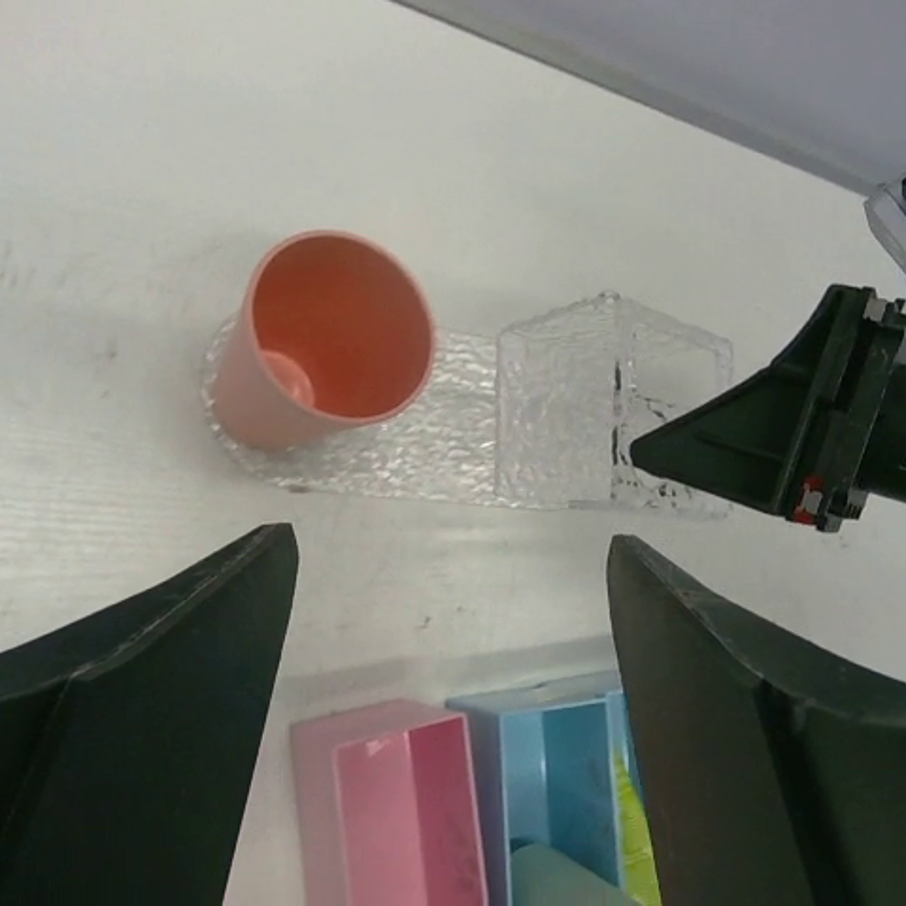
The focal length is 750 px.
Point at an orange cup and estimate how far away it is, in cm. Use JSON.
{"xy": [329, 353], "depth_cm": 41.6}
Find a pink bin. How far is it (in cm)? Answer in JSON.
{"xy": [384, 772], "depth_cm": 42.9}
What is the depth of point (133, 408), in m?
0.395
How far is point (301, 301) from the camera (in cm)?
37.7
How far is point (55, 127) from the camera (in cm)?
39.6
